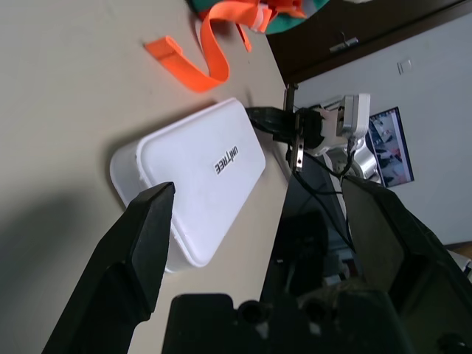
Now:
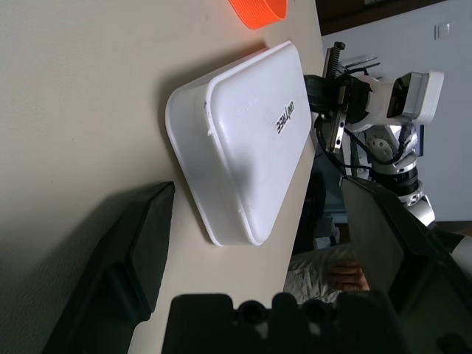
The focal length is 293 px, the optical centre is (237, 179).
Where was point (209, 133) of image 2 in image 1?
[141, 178]
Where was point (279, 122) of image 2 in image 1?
[218, 165]
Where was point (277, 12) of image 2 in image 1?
[218, 77]
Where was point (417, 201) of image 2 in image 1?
hidden
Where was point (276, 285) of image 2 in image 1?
hidden
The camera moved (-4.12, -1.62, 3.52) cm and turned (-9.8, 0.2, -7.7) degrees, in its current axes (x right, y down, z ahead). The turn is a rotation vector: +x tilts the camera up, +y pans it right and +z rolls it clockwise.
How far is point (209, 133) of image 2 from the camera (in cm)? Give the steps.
In image 1: (141, 178)
Lens distortion: small
Corrected for the turn = (141, 178) rotated by (9.8, -0.2, 7.7) degrees = (142, 114)
Shift in x = 142 - 209 = -67 px
Pixels from centre = 142 - 237 = -95 px
Depth = (focal length × move right - pixels from centre × move ahead) / shift = (293 × (-4.12) - (-95) × 3.52) / (-67) = (-1207.16 - (-334.4)) / (-67) = -872.76 / (-67) = 13.0 cm
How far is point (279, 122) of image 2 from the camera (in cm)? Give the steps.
In image 1: (218, 165)
Lens distortion: small
Corrected for the turn = (218, 165) rotated by (9.8, -0.2, 7.7) degrees = (222, 111)
Shift in x = 222 - 279 = -57 px
Pixels from centre = 222 - 237 = -15 px
Depth = (focal length × move right - pixels from centre × move ahead) / shift = (293 × (-4.12) - (-15) × 3.52) / (-57) = (-1207.16 - (-52.8)) / (-57) = -1154.36 / (-57) = 20.3 cm
